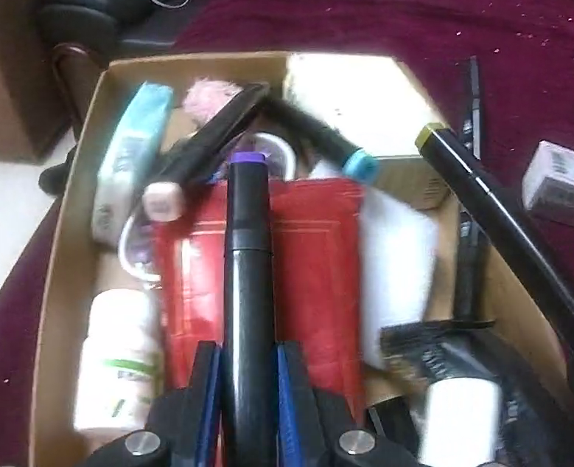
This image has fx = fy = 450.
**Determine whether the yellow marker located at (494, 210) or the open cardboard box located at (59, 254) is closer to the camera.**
yellow marker

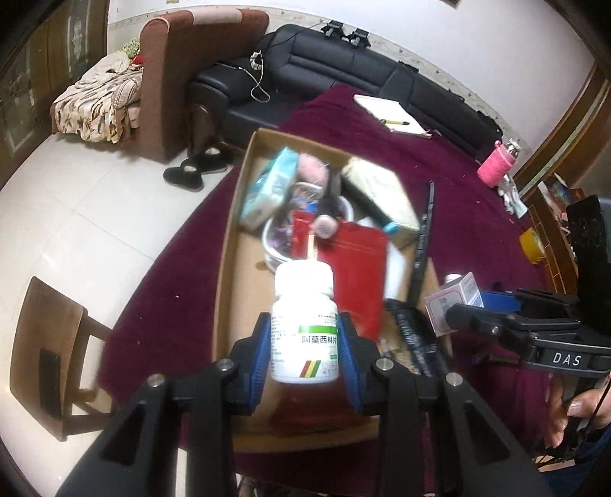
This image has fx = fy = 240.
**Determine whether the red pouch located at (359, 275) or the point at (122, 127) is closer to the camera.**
red pouch located at (359, 275)

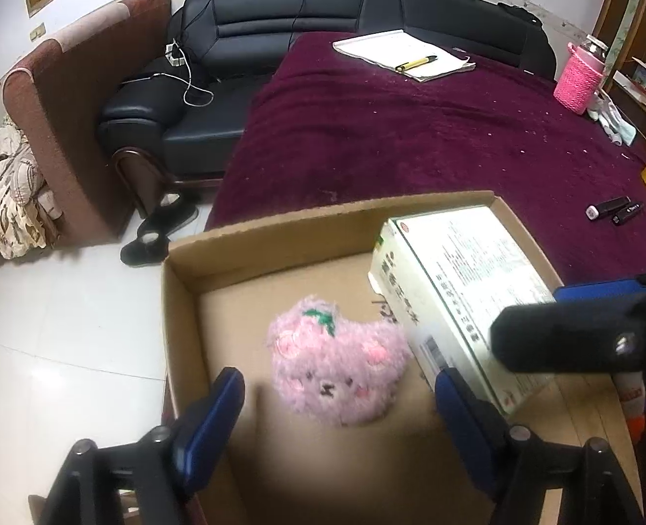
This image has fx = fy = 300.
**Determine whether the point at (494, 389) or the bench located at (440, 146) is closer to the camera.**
point at (494, 389)

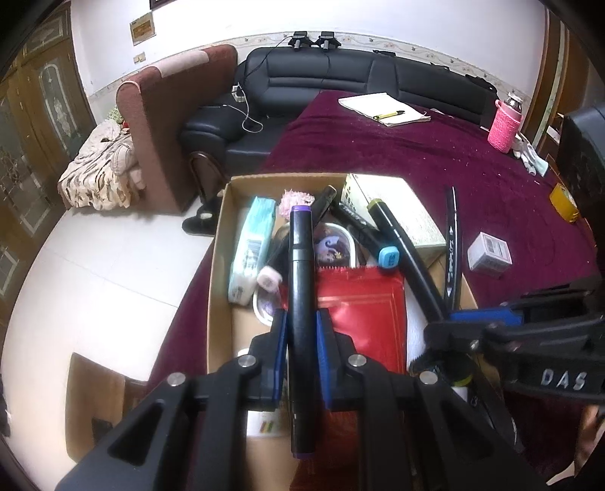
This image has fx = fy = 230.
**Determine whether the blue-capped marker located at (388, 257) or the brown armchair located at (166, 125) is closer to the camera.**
blue-capped marker

